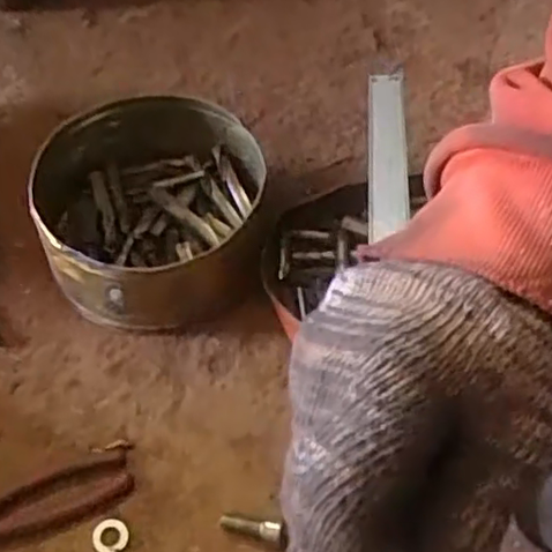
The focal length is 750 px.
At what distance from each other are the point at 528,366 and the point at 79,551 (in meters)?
0.356

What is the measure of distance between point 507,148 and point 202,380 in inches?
13.70

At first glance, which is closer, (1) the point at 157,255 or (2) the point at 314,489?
(2) the point at 314,489

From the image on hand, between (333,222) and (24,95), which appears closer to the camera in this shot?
(333,222)

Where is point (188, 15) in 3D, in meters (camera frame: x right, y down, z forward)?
(-0.093, -0.278, 0.796)

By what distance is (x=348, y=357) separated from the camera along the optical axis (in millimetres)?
247

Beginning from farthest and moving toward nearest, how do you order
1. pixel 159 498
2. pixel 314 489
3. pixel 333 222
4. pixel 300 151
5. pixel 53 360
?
pixel 300 151 > pixel 333 222 > pixel 53 360 > pixel 159 498 > pixel 314 489

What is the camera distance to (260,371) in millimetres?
578

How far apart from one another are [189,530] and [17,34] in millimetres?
559

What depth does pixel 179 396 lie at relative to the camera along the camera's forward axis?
562 millimetres

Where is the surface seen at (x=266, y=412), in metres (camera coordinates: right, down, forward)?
(-0.007, 0.101, 0.560)

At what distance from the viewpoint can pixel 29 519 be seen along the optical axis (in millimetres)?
502

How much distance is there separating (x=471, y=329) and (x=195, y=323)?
362mm

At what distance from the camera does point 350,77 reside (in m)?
0.786

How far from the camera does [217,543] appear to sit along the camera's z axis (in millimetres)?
505

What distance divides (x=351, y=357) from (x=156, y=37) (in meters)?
0.631

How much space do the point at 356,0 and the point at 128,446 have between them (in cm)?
56.5

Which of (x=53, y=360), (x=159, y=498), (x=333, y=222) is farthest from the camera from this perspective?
(x=333, y=222)

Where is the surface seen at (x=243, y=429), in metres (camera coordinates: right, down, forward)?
(-0.024, 0.111, 0.549)

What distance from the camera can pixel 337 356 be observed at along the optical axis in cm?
25.2

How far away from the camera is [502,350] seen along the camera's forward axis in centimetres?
24.9

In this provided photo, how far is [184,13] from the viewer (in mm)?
796

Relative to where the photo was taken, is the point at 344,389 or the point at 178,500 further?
the point at 178,500
